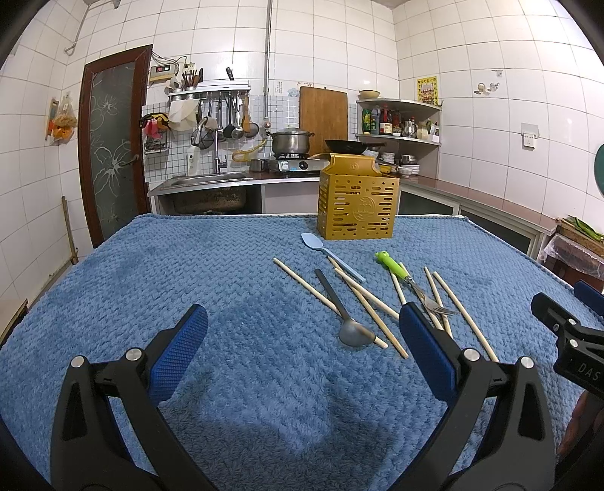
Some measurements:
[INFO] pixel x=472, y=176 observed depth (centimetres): 138
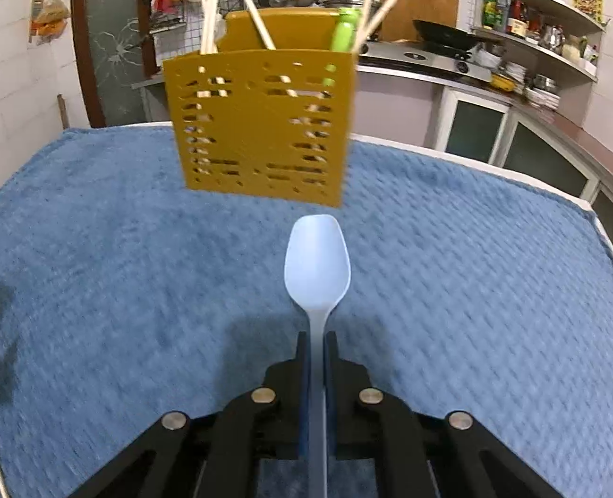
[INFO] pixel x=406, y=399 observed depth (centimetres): 13
